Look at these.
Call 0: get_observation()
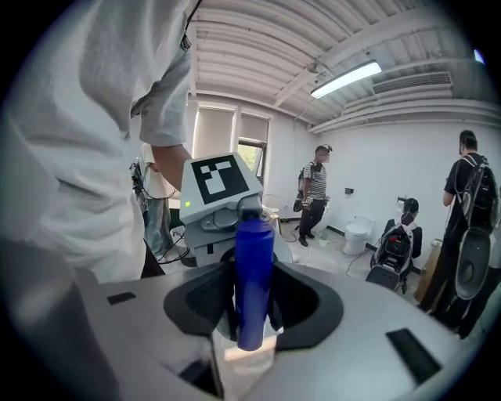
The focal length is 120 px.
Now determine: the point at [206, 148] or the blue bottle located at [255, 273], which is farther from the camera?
point at [206, 148]
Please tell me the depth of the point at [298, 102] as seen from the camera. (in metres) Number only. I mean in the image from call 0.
2.06
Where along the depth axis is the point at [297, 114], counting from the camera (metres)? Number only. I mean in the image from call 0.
2.35
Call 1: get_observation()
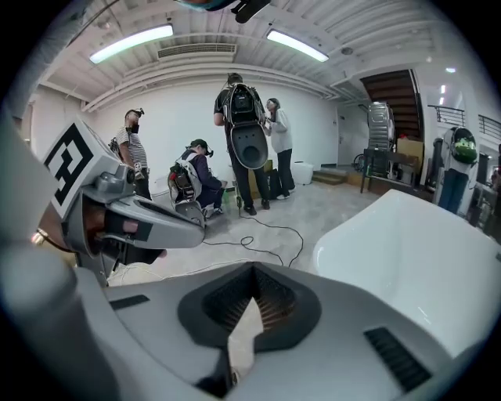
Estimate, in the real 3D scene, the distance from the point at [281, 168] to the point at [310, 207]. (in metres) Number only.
0.76
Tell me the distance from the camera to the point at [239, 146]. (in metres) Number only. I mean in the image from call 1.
1.03
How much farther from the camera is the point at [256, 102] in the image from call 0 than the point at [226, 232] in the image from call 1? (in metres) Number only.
0.85
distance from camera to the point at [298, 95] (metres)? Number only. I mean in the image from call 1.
2.40
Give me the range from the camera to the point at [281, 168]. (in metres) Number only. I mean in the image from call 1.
1.80
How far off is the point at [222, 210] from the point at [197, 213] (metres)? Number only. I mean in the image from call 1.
0.51
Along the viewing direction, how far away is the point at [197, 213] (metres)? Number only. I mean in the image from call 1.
1.19
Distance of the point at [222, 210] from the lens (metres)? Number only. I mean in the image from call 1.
1.67
